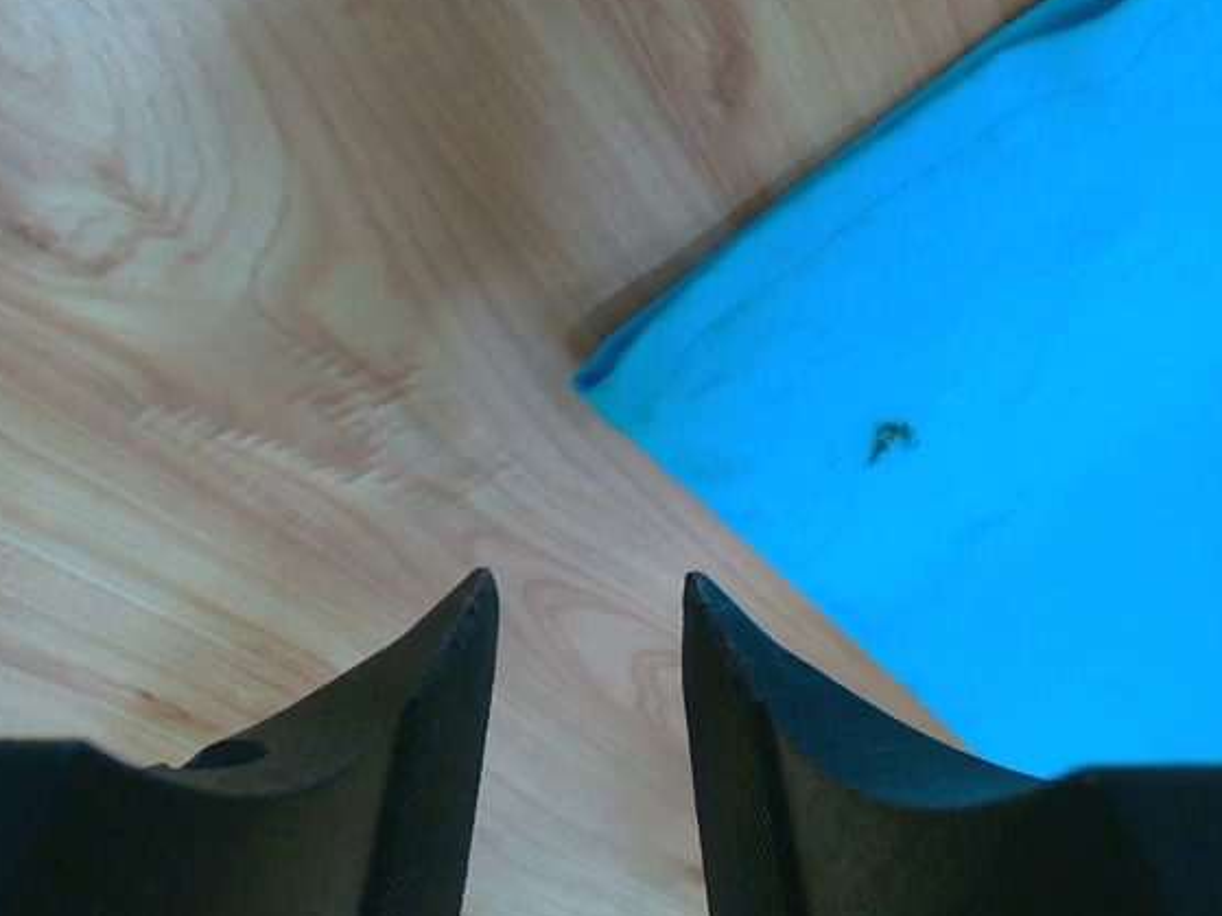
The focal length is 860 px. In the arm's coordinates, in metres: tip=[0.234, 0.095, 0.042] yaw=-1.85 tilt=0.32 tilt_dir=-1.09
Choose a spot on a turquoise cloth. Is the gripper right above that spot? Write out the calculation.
Turquoise cloth: pixel (969, 385)
Going straight down, the gripper lands at: (549, 480)
Gap right in the picture: about 0.094 m
Gap up in the picture: about 0.011 m
Picture right, in the arm's axes = (cos(yaw), sin(yaw)) = (cos(-1.85), sin(-1.85)) = (-0.276, -0.961)
Picture up, in the arm's axes = (-sin(yaw), cos(yaw)) = (0.961, -0.276)
Move = gap right * picture right + gap up * picture up = 0.094 * (-0.276, -0.961) + 0.011 * (0.961, -0.276) = (-0.015, -0.093) m
Target = tip + move = (0.234, 0.095) + (-0.015, -0.093) = (0.219, 0.002) m
Length of the move = sqrt((-0.015)^2 + (-0.093)^2) = 0.094 m
Lined up (within 0.02 m)? 0.094 >= 0.02, so no
